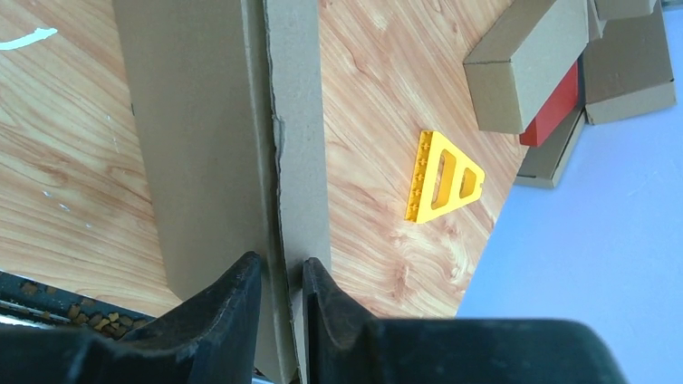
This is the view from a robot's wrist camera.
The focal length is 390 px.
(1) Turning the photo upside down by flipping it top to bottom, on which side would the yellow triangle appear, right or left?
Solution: right
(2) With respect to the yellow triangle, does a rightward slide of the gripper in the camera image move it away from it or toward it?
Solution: toward it
